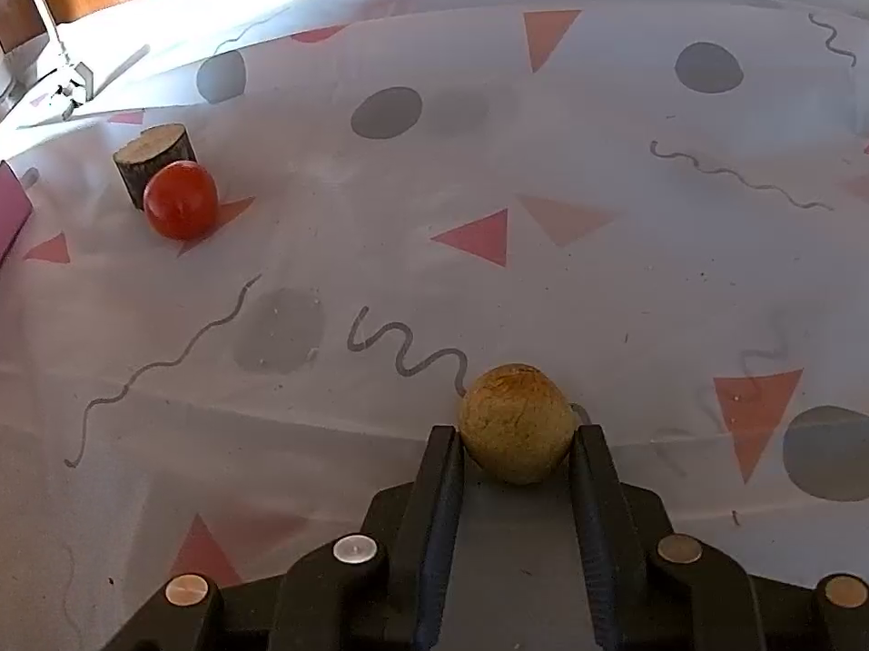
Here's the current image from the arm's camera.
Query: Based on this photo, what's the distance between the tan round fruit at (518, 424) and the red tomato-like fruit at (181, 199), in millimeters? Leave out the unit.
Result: 145
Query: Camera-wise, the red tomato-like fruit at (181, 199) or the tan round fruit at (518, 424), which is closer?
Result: tan round fruit
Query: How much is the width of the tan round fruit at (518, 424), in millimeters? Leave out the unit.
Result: 25
